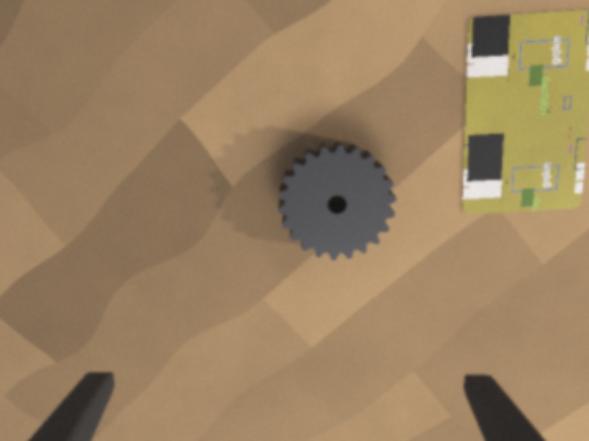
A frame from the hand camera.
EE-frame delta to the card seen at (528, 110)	right by 10.4 centimetres / up by 4.4 centimetres / forward by 12.8 centimetres
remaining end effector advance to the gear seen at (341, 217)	11.3 centimetres
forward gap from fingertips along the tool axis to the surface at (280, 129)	13.0 centimetres
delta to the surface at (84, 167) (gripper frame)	left by 9.4 centimetres / up by 1.8 centimetres / forward by 13.0 centimetres
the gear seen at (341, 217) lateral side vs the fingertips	right
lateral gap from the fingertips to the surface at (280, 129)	left by 0.5 centimetres
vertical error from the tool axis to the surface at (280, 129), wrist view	up by 3.5 centimetres
